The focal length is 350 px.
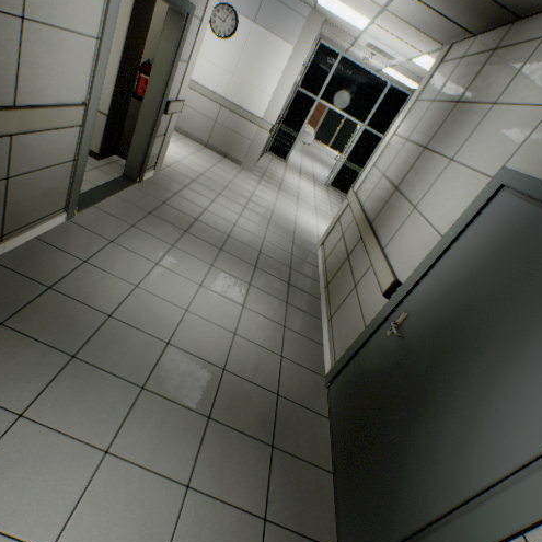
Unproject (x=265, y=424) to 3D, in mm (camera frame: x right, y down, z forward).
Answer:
(-48, 1153, 2549)

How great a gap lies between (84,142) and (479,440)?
3567 millimetres

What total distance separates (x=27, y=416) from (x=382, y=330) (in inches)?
97.8

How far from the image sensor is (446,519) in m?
1.54

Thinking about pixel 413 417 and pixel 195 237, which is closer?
pixel 413 417

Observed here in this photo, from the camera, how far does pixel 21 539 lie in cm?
138

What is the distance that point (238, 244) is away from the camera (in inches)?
193

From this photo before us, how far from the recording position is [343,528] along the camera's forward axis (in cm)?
208

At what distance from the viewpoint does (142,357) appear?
2.50 meters

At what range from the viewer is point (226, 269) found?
4159 mm

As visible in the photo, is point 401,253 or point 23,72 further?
point 401,253

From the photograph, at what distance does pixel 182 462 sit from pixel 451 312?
6.14 feet

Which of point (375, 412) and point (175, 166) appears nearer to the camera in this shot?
point (375, 412)

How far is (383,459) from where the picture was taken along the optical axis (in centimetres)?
207

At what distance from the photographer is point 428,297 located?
251 cm

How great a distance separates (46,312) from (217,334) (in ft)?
4.47

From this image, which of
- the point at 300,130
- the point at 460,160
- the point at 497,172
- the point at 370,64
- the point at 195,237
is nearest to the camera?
the point at 497,172

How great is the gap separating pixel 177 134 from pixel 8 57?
260 inches

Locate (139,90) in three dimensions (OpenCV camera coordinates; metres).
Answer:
(-1.67, -2.26, 4.48)

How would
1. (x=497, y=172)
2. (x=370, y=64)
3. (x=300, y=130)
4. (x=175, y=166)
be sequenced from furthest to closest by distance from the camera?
(x=300, y=130)
(x=370, y=64)
(x=175, y=166)
(x=497, y=172)

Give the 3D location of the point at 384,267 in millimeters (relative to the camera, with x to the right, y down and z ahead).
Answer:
(1036, -17, 3313)

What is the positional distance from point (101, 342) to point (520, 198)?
2.84 meters

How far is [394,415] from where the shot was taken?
2188mm
